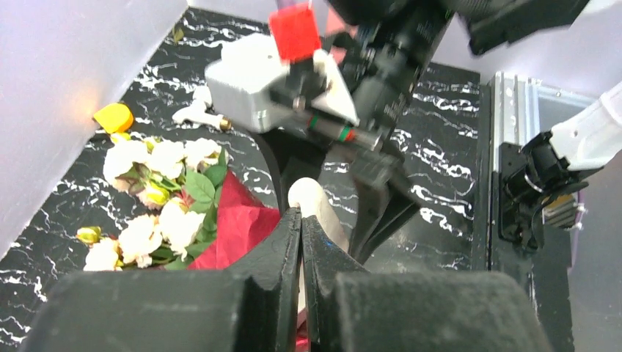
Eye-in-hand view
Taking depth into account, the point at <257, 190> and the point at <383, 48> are 38.5 cm apart.
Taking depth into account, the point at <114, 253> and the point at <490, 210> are 60.0 cm apart.
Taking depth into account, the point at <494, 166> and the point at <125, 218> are 66.0 cm apart.
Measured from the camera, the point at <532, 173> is 48.4 cm away.
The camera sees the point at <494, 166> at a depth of 59.1 cm.
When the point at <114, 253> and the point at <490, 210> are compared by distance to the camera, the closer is the point at <114, 253>.
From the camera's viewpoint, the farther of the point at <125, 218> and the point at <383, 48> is the point at <125, 218>.
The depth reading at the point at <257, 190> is 54.9 cm.
